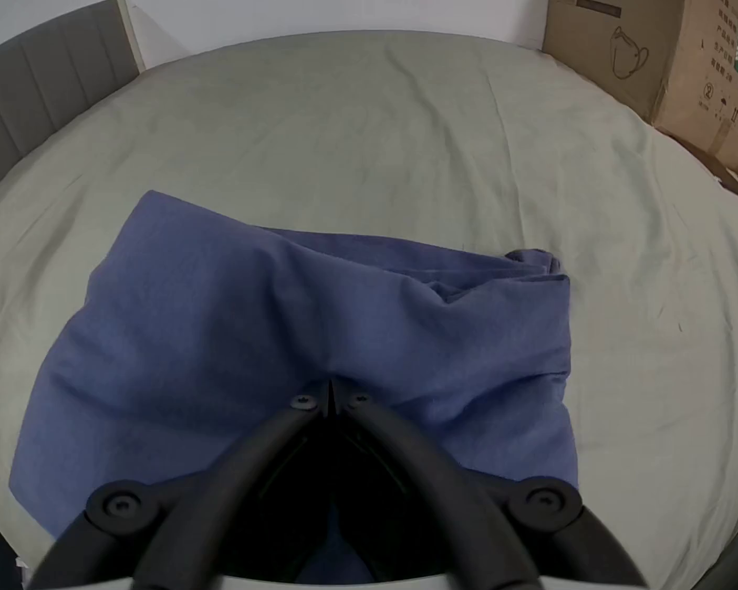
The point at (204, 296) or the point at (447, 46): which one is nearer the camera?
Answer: the point at (204, 296)
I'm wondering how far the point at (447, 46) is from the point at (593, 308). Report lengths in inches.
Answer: 25.8 in
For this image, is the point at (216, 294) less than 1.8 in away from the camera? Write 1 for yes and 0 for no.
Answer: 0
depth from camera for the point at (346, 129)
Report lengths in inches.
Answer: 9.4 in
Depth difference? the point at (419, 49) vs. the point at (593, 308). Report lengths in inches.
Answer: 12.6 in
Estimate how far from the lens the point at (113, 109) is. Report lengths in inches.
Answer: 15.0 in
